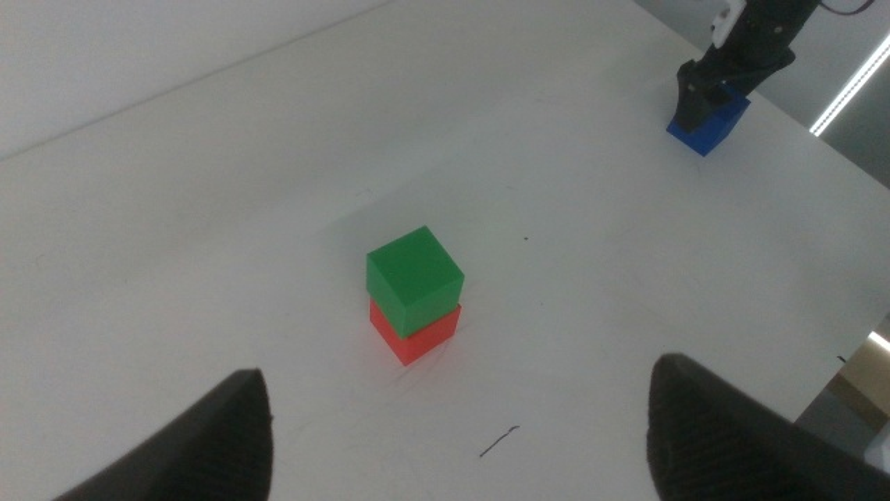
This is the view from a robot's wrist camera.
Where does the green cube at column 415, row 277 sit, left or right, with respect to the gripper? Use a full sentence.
Relative to the end effector, the green cube at column 415, row 277 falls on the left.
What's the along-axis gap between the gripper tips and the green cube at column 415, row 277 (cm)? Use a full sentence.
The remaining forward travel before the fingers are even with the green cube at column 415, row 277 is 30.1 cm.
